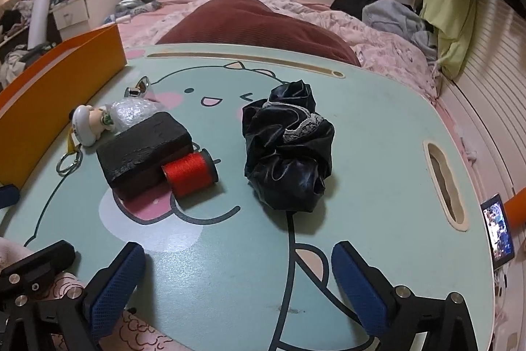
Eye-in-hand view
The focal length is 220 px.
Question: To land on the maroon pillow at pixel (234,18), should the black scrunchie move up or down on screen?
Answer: up

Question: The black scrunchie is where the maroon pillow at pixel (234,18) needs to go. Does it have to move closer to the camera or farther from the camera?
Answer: closer

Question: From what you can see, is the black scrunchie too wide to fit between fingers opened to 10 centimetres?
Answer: no

